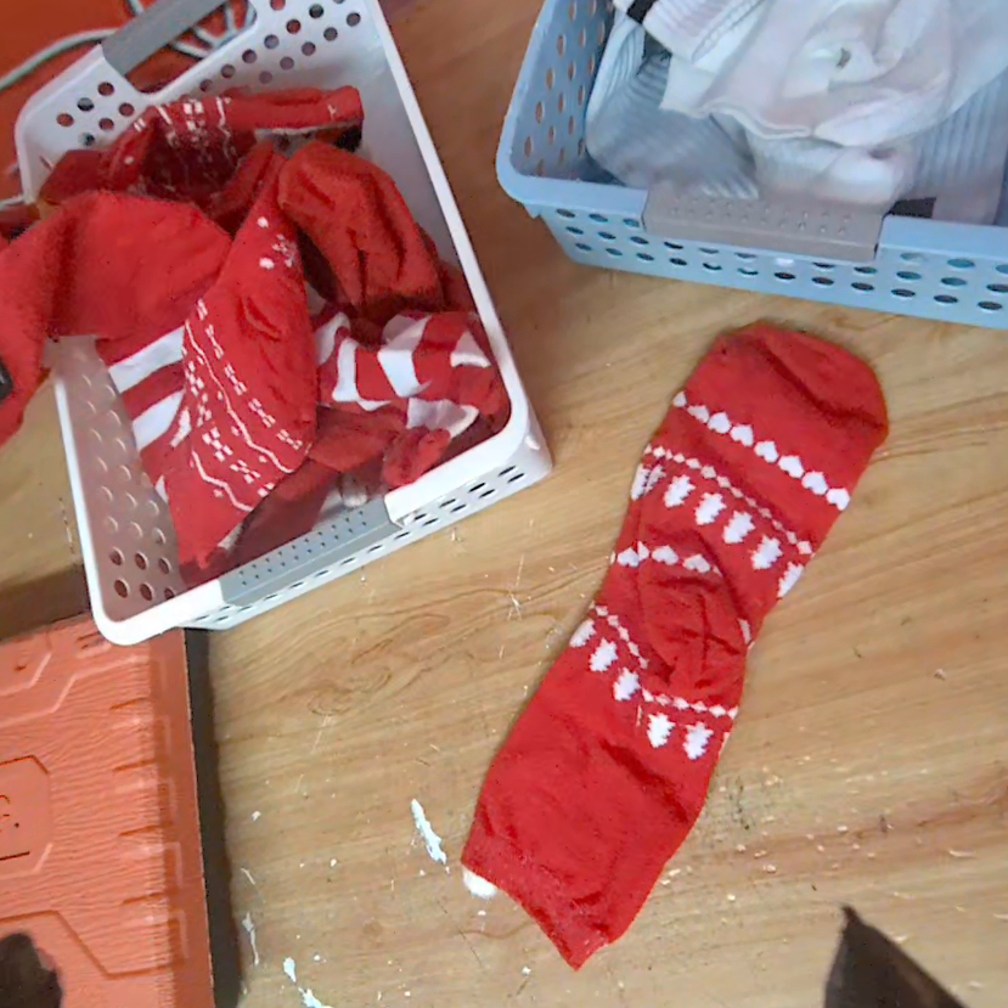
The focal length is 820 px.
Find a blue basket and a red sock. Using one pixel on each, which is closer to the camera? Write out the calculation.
Blue basket: at (747, 232), depth ≈ 28.9 cm
Red sock: at (771, 434), depth ≈ 34.1 cm
Comparison: 28.9 < 34.1
Closer: blue basket
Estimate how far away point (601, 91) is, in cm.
36.9
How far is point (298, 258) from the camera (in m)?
0.340
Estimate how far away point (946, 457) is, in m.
0.327
